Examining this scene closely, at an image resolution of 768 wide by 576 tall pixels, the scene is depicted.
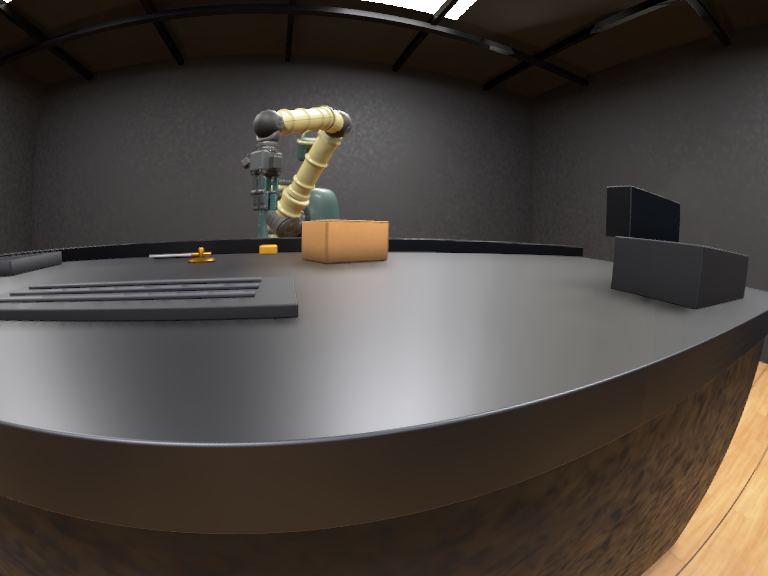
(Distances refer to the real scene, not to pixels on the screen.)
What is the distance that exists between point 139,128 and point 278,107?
2.114 metres

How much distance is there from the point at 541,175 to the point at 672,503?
5868 millimetres

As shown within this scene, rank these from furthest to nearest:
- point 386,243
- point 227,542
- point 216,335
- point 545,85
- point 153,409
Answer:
point 545,85
point 386,243
point 216,335
point 227,542
point 153,409

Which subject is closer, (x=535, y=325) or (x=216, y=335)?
(x=216, y=335)

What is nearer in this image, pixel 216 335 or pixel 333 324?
pixel 216 335

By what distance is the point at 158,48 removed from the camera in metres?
3.168

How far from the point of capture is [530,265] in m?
0.834

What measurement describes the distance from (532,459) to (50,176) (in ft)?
20.858

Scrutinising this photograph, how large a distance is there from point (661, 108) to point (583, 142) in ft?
4.904

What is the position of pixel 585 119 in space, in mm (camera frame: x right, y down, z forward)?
(3081, -2577, 4159)

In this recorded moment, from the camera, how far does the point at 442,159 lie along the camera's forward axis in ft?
16.501

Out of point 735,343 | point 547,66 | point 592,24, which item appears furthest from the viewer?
point 547,66

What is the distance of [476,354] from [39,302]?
1.414 ft

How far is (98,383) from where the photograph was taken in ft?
0.442

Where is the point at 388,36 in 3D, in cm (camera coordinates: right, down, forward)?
(5.9, -331.5, 366.5)

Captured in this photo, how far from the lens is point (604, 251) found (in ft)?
13.629

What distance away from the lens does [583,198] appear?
4461mm

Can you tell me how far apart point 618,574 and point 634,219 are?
783 millimetres

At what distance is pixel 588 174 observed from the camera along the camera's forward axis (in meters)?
4.299

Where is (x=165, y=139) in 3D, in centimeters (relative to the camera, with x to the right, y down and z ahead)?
(-308.2, -209.5, 382.5)

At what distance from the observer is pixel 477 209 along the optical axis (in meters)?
5.345

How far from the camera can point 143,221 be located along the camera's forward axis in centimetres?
394.3
